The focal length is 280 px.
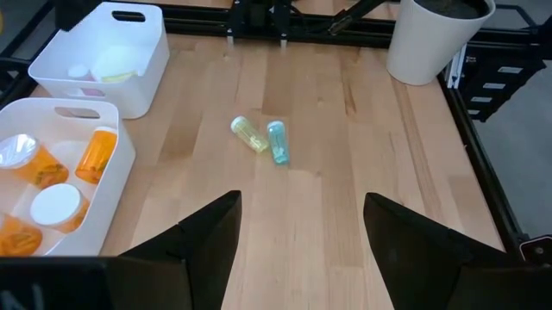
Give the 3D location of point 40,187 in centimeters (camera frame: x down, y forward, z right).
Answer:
(3.8, 35.5, -30.5)

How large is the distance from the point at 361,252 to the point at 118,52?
1.754 ft

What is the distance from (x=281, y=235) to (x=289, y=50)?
1.227ft

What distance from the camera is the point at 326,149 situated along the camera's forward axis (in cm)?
42.6

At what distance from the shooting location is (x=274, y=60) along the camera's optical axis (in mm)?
536

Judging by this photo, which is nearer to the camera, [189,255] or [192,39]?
[189,255]

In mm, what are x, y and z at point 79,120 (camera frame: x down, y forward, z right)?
(-51, 369, -265)

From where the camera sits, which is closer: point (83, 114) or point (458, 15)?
point (83, 114)

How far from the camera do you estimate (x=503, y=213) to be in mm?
375

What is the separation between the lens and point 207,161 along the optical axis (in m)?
0.404

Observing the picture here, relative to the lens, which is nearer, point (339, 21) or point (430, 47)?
point (430, 47)

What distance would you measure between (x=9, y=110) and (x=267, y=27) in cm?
42.6

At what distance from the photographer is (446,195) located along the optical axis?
0.393 metres

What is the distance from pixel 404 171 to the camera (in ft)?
1.353

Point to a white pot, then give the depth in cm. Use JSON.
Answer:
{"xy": [435, 39], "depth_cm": 43.2}

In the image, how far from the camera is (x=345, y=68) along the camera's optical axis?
53.5 cm

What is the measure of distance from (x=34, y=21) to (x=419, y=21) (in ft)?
8.417

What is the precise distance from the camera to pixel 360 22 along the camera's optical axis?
58.4 cm
